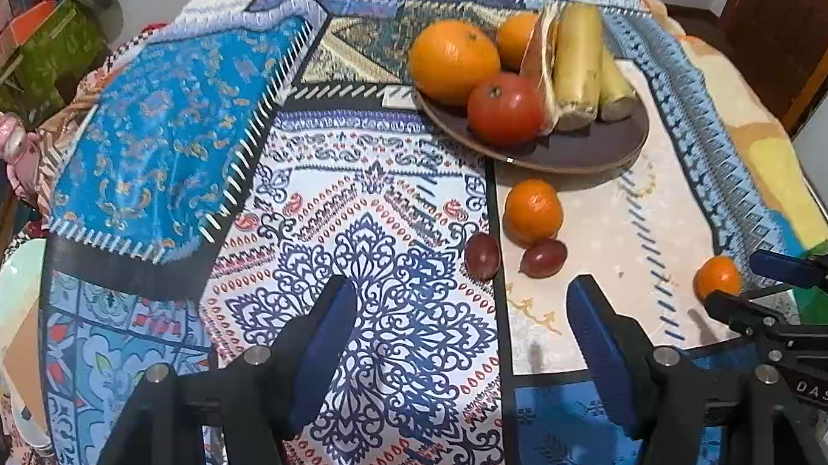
Before I do anything, I need to know how wide the tomato is. (in inches) Leave out the unit.
2.0
How distant is the tomato at pixel (x=504, y=109) from the lone mandarin at pixel (x=717, y=277)? (in inches) Leave out the unit.
6.9
Do you think the lone mandarin or the dark plate is closer to the camera?
lone mandarin
